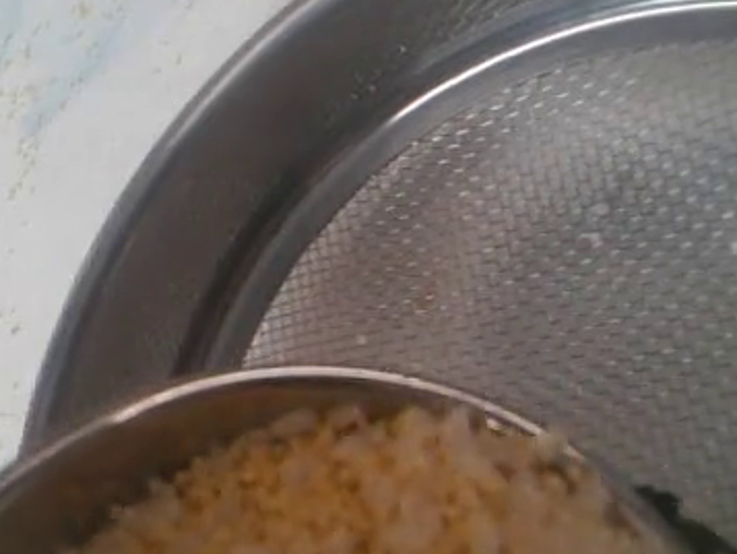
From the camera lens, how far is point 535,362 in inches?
7.84

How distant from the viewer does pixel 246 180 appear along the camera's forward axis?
0.205 m

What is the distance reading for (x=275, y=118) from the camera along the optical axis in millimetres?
199

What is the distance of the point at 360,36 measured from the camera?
0.193 m

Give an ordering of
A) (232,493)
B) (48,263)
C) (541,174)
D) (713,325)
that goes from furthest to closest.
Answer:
(48,263) → (541,174) → (713,325) → (232,493)

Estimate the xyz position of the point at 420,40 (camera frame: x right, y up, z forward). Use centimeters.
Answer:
(1.0, 4.6, 19.9)

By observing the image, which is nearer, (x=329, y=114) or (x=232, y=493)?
(x=232, y=493)

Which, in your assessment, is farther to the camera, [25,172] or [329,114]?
[25,172]

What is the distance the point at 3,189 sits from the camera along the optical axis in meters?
0.298

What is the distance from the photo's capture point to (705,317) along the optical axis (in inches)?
7.29

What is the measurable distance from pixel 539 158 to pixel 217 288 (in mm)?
71

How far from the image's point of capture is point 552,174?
0.669 ft

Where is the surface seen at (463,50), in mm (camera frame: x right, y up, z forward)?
(19, 45, 205)

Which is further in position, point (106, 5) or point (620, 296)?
point (106, 5)

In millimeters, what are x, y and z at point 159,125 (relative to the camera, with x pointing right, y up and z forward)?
(-56, 41, 271)

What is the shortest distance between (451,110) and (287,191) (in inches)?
1.48

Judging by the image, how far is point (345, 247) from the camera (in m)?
0.220

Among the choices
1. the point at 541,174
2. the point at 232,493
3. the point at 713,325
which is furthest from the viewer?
the point at 541,174

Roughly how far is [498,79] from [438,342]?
5.4 cm

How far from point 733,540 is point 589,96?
3.35 inches

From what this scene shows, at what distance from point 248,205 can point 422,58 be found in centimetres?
4.6

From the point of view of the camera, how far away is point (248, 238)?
21.4 cm

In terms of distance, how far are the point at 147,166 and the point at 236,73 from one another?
2.4 cm
